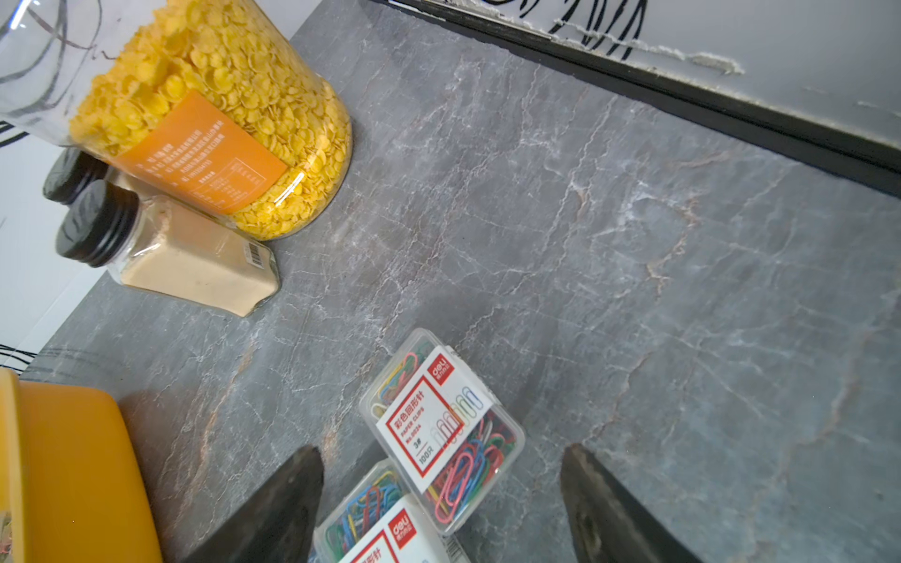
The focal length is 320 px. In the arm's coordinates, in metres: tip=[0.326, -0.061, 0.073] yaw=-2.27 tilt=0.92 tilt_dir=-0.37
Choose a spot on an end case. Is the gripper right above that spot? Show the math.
End case: at (441, 428)
Going straight down, the gripper lands at: (482, 450)
Error right in the picture ≈ -0.018 m
Error up in the picture ≈ 0.007 m
Picture right, in the arm's axes = (cos(yaw), sin(yaw)) = (cos(-2.27), sin(-2.27)) = (-0.644, -0.765)
Picture up, in the arm's axes = (-sin(yaw), cos(yaw)) = (0.765, -0.644)
Move = error right × picture right + error up × picture up = -0.018 × (-0.644, -0.765) + 0.007 × (0.765, -0.644) = (0.017, 0.009) m
Goal = tip + move = (0.326, -0.061) + (0.017, 0.009) = (0.343, -0.052) m
Length of the move = √(0.017² + 0.009²) = 0.019 m
Lined up (within 0.02 m)? 0.019 < 0.02, so yes
